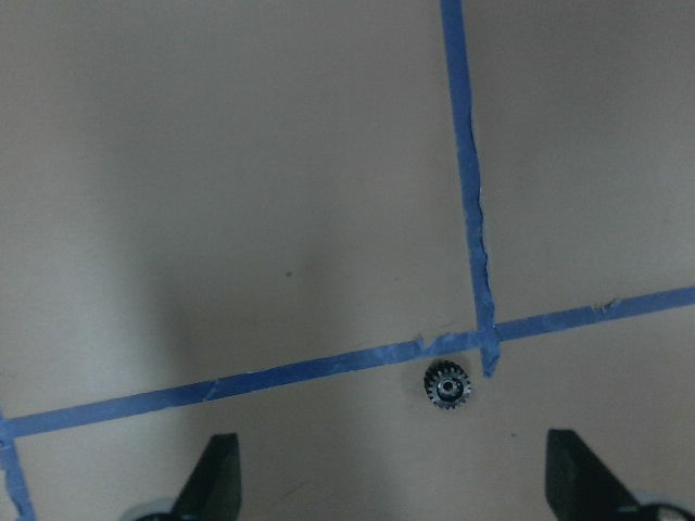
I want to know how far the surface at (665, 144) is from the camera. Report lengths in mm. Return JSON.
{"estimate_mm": 247}
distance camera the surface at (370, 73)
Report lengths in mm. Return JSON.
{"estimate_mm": 231}
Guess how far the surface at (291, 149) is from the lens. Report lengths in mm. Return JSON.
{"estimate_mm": 233}
